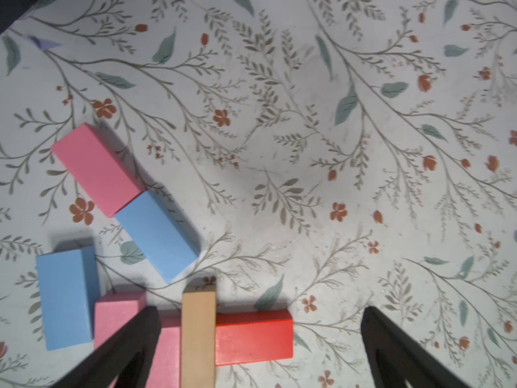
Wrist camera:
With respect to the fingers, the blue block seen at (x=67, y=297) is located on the left.
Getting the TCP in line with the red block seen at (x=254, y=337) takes 0.00 m left and 0.08 m down.
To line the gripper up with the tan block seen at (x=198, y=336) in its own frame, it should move 0.04 m left and 0.07 m down.
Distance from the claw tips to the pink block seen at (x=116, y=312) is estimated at 0.12 m.
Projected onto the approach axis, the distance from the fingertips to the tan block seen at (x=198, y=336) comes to 0.04 m.
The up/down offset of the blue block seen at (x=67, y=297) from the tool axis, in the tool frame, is 0.04 m down.
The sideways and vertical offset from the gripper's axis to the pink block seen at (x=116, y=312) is 0.10 m left and 0.05 m down.
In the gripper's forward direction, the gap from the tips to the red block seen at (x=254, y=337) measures 0.04 m.
